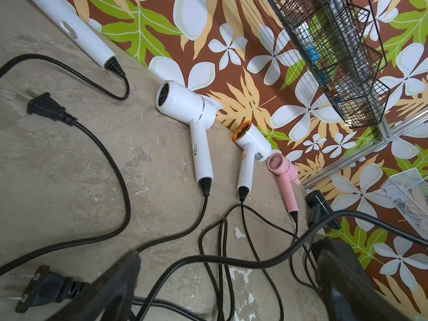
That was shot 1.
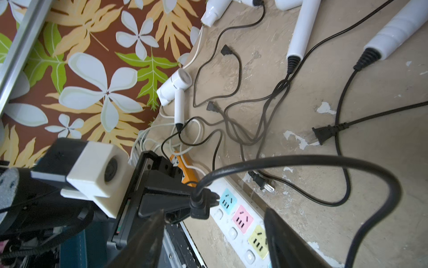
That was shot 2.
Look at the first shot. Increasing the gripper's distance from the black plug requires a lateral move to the right.
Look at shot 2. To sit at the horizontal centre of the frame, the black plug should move left.
